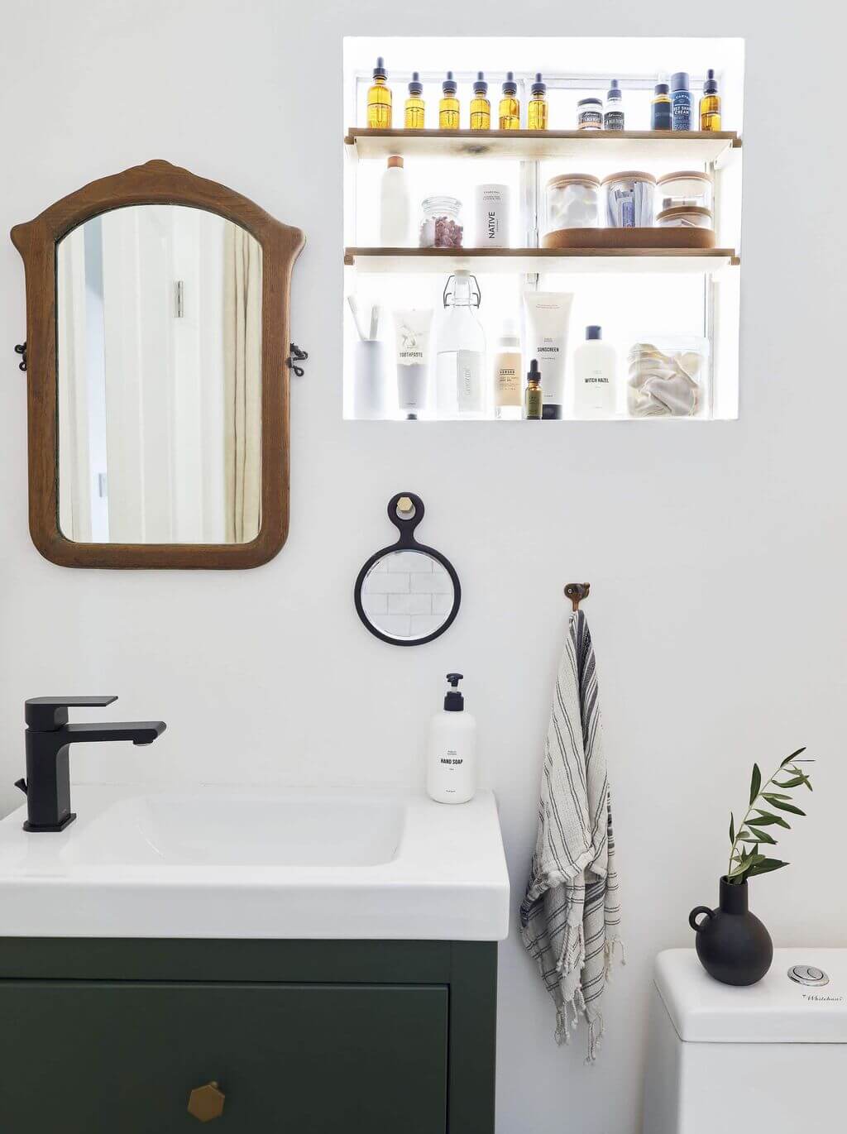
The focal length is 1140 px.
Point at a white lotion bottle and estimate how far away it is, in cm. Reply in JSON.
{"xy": [452, 749], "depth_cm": 174.0}
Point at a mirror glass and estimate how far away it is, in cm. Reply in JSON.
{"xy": [160, 379], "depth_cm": 180.2}
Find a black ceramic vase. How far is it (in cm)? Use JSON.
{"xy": [731, 938], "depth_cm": 165.5}
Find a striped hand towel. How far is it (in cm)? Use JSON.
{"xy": [575, 852], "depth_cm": 172.4}
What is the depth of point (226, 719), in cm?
183.4
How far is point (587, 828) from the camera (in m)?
1.739
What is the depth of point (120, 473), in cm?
181.0
